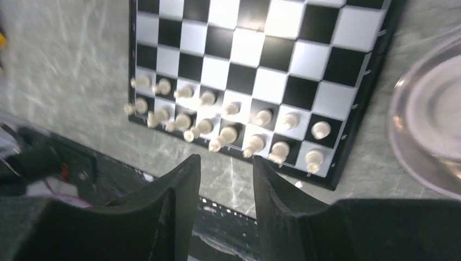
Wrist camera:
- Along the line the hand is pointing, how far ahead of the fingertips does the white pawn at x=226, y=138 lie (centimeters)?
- ~8.0 cm
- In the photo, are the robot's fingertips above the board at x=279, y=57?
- no
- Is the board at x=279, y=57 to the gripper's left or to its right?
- right
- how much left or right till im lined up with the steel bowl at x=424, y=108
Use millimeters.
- right 179 mm
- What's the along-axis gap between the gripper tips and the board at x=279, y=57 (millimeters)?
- ~122 mm
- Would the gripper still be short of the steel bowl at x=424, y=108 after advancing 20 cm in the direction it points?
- no
